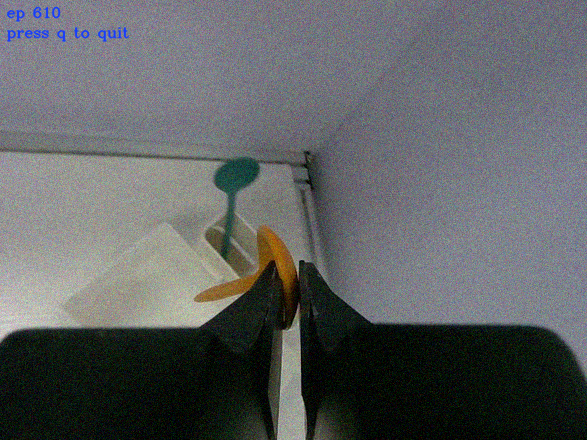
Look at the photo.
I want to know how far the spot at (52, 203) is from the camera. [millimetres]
421
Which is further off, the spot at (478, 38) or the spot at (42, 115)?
spot at (42, 115)
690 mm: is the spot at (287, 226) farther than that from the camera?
no
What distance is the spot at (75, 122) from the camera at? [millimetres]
447
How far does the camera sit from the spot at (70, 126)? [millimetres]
451
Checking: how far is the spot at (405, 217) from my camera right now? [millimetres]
425
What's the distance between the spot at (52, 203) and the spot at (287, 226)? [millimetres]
299
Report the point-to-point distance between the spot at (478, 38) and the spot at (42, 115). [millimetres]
482
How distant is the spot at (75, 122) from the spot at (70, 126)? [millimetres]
11
